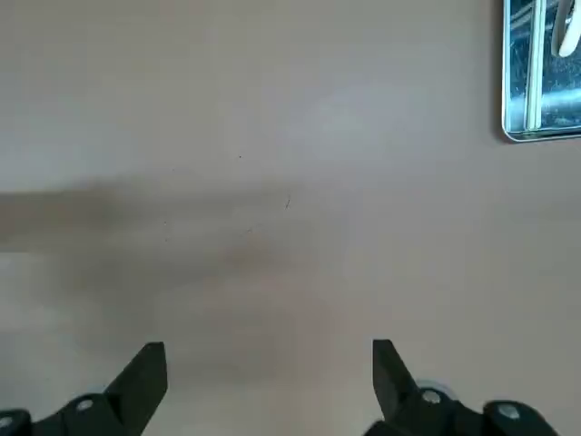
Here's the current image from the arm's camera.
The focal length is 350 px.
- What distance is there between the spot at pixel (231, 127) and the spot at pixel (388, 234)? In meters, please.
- 0.281 m
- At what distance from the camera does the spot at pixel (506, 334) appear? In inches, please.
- 21.5 in
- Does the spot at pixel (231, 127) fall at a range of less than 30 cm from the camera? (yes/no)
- No
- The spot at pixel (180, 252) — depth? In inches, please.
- 21.6 in
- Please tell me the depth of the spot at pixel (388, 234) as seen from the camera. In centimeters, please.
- 52.8 cm
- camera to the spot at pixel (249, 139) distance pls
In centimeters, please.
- 51.3 cm
